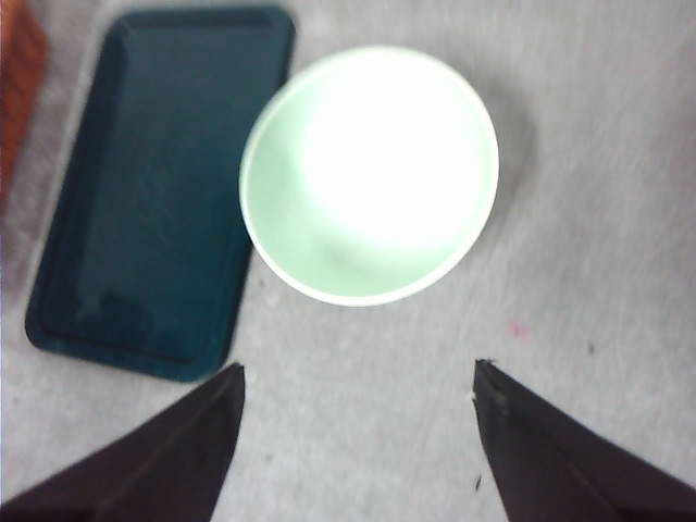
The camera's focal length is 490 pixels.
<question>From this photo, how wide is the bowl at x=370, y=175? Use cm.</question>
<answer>It's about 13.8 cm across.</answer>
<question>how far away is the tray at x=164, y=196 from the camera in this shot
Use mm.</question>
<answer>It's roughly 343 mm from the lens.</answer>
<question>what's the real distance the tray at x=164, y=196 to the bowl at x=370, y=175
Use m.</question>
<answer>~0.146 m</answer>
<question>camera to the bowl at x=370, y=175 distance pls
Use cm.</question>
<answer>Depth: 31.2 cm.</answer>
